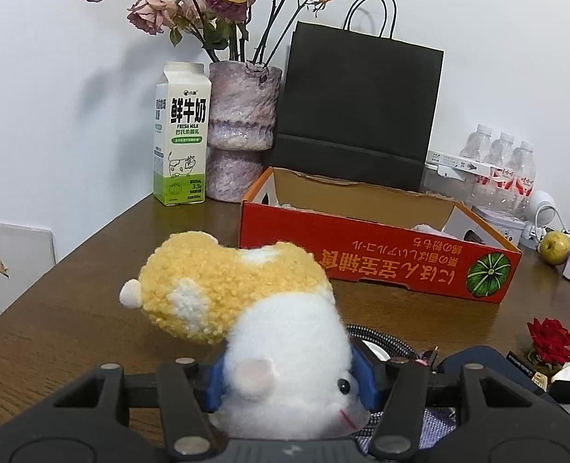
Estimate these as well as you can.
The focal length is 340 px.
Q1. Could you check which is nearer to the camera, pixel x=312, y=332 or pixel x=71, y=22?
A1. pixel x=312, y=332

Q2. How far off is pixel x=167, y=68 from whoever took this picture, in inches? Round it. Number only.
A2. 19

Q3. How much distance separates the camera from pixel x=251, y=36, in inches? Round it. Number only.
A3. 23

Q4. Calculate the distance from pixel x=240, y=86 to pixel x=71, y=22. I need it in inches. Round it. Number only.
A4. 20

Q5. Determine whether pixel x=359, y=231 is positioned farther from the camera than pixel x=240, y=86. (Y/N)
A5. N.

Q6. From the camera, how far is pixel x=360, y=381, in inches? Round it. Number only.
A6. 4

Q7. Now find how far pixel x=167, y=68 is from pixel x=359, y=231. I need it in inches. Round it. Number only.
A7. 16

